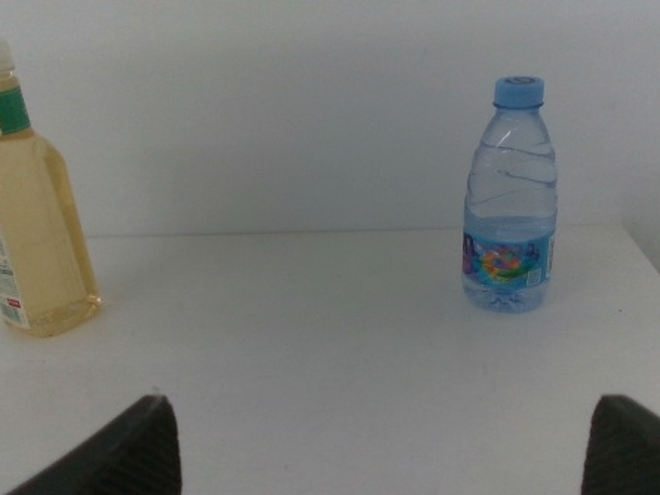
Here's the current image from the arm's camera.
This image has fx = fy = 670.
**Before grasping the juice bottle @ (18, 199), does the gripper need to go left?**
Yes.

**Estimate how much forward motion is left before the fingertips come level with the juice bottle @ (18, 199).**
33.6 centimeters.

